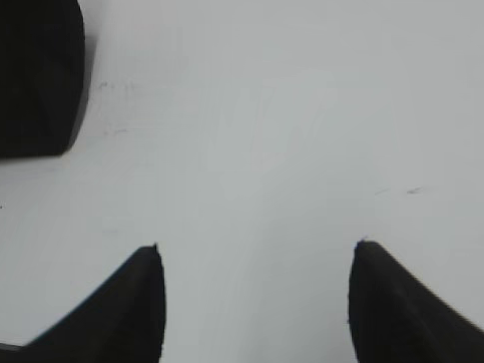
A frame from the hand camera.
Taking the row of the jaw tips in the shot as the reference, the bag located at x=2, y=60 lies above it.
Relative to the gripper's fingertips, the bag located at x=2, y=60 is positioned 178 mm to the left, 6 mm up and 261 mm forward.
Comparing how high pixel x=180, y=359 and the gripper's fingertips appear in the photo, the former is lower.
